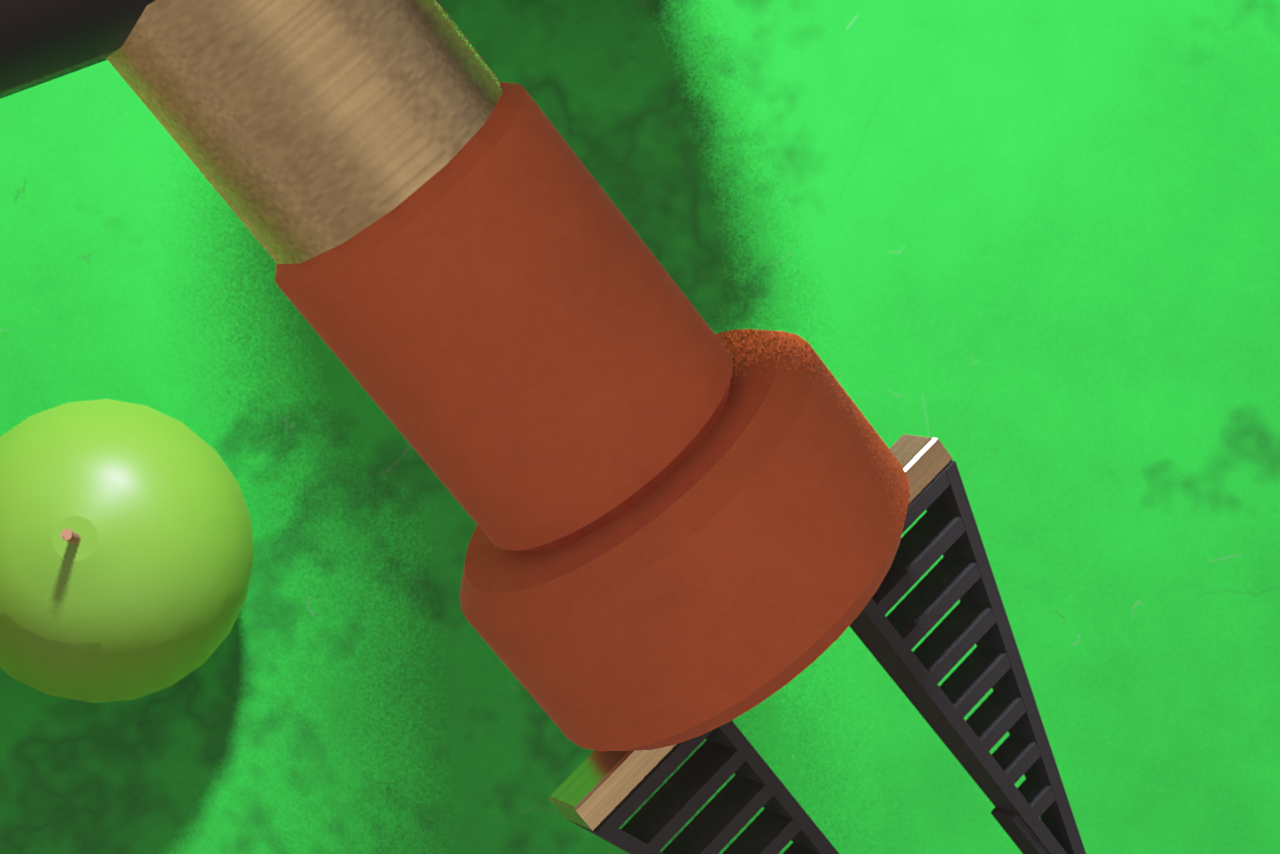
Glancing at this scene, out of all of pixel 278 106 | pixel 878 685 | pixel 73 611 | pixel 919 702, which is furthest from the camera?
pixel 878 685

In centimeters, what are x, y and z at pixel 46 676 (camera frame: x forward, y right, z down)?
(65.7, -13.3, 5.6)

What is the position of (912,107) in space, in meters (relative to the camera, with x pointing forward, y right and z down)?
(0.724, 0.067, -0.079)

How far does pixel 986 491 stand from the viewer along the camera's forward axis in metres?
0.712

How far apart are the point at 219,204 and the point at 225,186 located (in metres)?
0.234

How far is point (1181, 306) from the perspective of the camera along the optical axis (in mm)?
718

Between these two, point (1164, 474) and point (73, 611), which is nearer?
point (73, 611)

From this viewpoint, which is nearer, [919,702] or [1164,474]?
[919,702]

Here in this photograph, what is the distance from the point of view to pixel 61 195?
2.362ft

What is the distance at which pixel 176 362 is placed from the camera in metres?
0.715

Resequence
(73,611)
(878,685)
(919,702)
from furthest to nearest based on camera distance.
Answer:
(878,685) → (73,611) → (919,702)

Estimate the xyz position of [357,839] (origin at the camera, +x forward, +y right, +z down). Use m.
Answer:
(0.700, -0.067, 0.099)

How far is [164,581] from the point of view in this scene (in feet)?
2.129

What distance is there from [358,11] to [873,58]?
0.273 metres

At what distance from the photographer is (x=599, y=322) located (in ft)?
1.615

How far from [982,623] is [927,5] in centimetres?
22.4

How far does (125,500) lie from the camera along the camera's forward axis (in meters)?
0.648

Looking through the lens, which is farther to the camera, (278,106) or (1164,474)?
(1164,474)

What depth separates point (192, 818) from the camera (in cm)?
70.1

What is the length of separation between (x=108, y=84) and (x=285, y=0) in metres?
0.267

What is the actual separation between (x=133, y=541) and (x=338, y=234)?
0.185 m

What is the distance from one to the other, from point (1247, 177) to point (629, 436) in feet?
0.916

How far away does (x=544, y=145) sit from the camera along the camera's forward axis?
1.618ft
